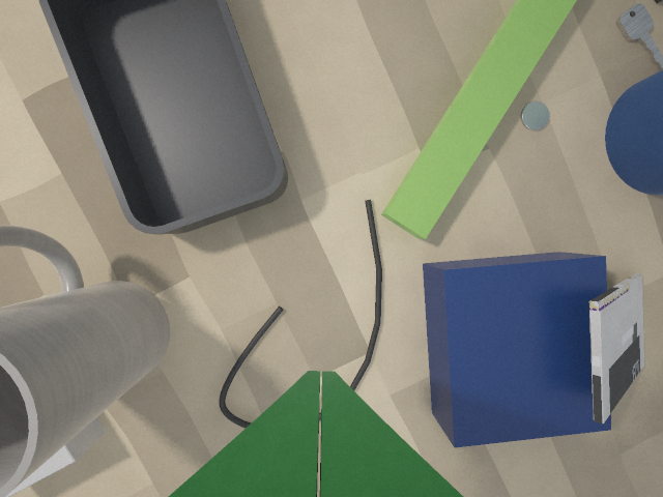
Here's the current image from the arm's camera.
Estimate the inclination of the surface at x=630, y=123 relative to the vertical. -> 2 degrees
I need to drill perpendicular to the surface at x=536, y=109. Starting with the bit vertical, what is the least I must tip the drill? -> 0 degrees
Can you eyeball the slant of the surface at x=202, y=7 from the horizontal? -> 0 degrees
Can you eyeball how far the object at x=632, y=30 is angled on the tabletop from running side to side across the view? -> 54 degrees
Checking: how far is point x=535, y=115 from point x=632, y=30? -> 0.084m
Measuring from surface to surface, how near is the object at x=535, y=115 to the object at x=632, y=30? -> 0.071m
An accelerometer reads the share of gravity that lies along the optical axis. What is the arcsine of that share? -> 86 degrees
